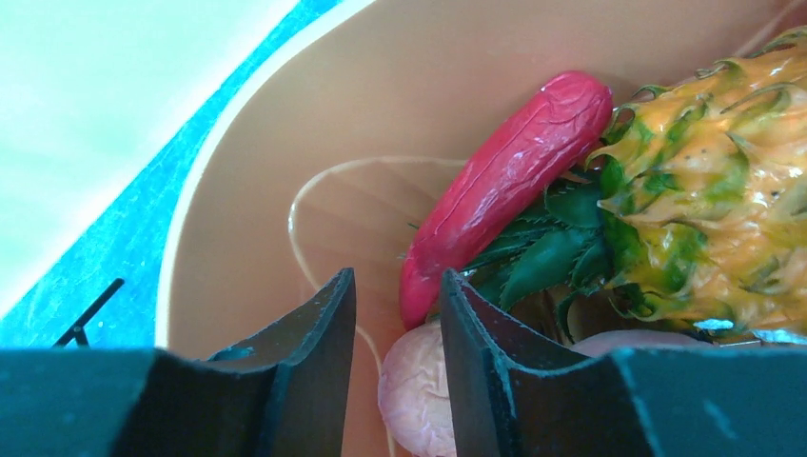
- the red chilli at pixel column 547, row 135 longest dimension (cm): 11.3
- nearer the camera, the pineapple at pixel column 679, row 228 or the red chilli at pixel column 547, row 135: pineapple
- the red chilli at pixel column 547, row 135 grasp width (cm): 2.7
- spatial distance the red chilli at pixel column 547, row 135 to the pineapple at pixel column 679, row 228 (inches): 2.0
